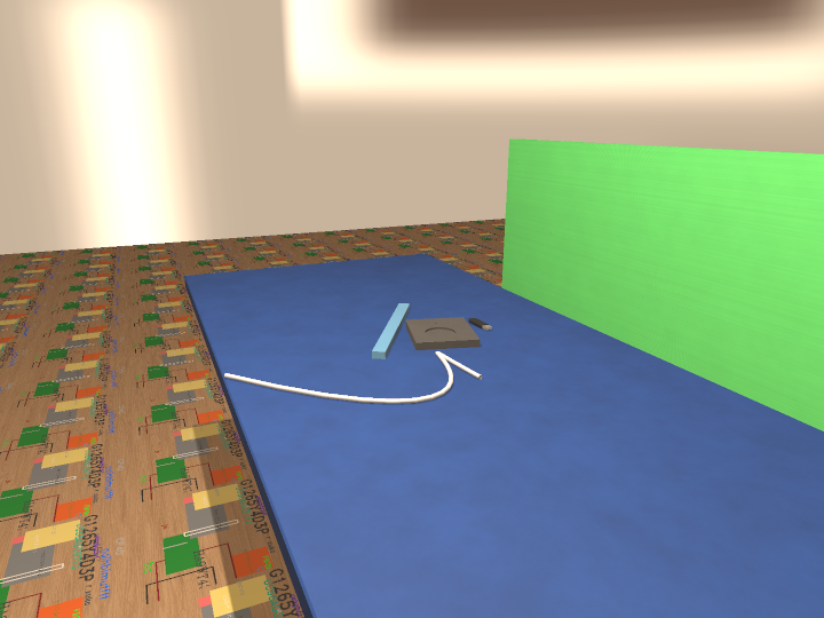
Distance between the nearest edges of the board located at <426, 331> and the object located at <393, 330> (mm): 7
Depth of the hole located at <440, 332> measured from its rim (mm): 3
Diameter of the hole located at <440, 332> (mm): 50
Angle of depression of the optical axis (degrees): 17
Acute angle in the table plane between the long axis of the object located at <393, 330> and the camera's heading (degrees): 8
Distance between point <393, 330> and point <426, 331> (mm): 54
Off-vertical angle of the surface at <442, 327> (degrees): 86
